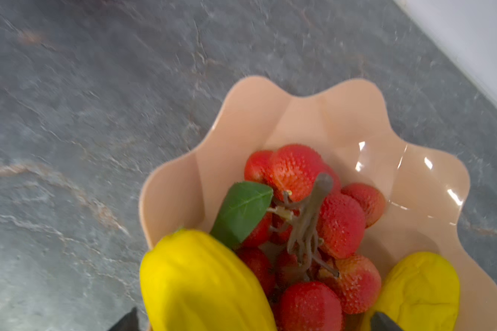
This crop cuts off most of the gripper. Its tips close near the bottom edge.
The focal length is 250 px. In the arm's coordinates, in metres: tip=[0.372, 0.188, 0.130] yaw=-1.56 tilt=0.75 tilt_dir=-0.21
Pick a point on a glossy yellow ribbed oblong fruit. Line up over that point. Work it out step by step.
Glossy yellow ribbed oblong fruit: pixel (211, 318)
Spot straight below the gripper: (237, 312)
Error right in the image ≈ -0.013 m
Error up in the image ≈ -0.002 m
Image right, in the arm's axes = (cos(yaw), sin(yaw)) = (cos(-1.56), sin(-1.56)) = (0.011, -1.000)
Image up, in the arm's axes = (-sin(yaw), cos(yaw)) = (1.000, 0.011)
Move = error right * image right + error up * image up = -0.013 * (0.011, -1.000) + (-0.002) * (1.000, 0.011) = (-0.002, 0.013) m
Goal = tip + move = (0.372, 0.188) + (-0.002, 0.013) = (0.370, 0.201) m
Distance to move = sqrt((-0.002)^2 + 0.013^2) = 0.013 m
Lined up to begin with (within 0.02 m)? 0.013 < 0.02, so yes
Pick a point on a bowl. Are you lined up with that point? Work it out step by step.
Bowl: pixel (338, 121)
Spot straight below the gripper: (237, 312)
Error right in the image ≈ 0.090 m
Error up in the image ≈ 0.127 m
Image right, in the arm's axes = (cos(yaw), sin(yaw)) = (cos(-1.56), sin(-1.56)) = (0.011, -1.000)
Image up, in the arm's axes = (-sin(yaw), cos(yaw)) = (1.000, 0.011)
Move = error right * image right + error up * image up = 0.090 * (0.011, -1.000) + 0.127 * (1.000, 0.011) = (0.128, -0.089) m
Goal = tip + move = (0.372, 0.188) + (0.128, -0.089) = (0.500, 0.099) m
Distance to move = sqrt(0.128^2 + (-0.089)^2) = 0.156 m
Lined up (within 0.02 m)? 0.156 >= 0.02, so no
